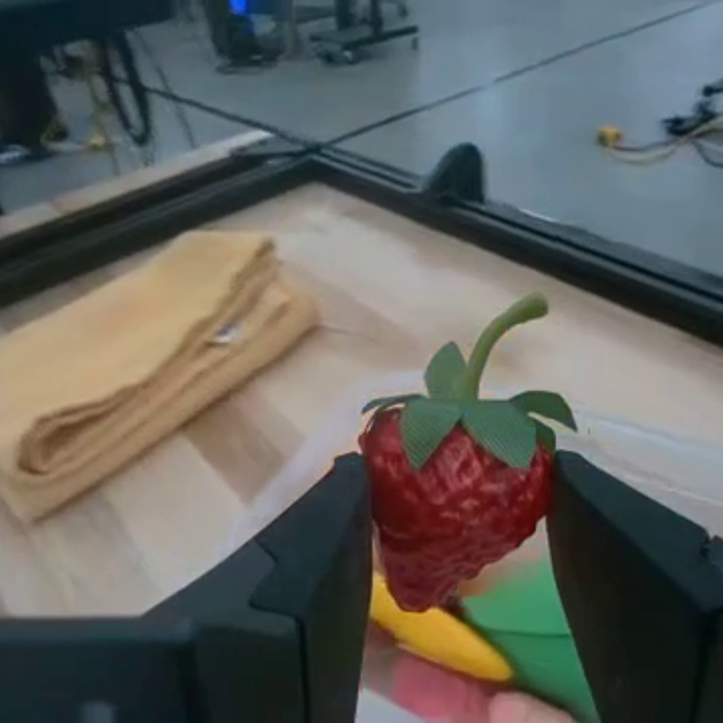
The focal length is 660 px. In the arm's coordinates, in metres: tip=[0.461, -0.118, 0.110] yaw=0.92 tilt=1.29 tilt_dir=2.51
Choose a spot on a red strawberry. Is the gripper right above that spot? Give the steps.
Red strawberry: at (454, 490)
Where the gripper would land: (458, 478)
Error right in the image: about -0.001 m
Error up in the image: about -0.010 m
Image right, in the arm's axes = (cos(yaw), sin(yaw)) = (cos(0.92), sin(0.92)) = (0.606, 0.796)
Image up, in the arm's axes = (-sin(yaw), cos(yaw)) = (-0.796, 0.606)
Move = error right * image right + error up * image up = -0.001 * (0.606, 0.796) + (-0.010) * (-0.796, 0.606) = (0.007, -0.007) m
Target = tip + move = (0.461, -0.118) + (0.007, -0.007) = (0.468, -0.125) m
Length of the move = sqrt(0.007^2 + (-0.007)^2) = 0.010 m
Lined up (within 0.02 m)? 0.010 < 0.02, so yes
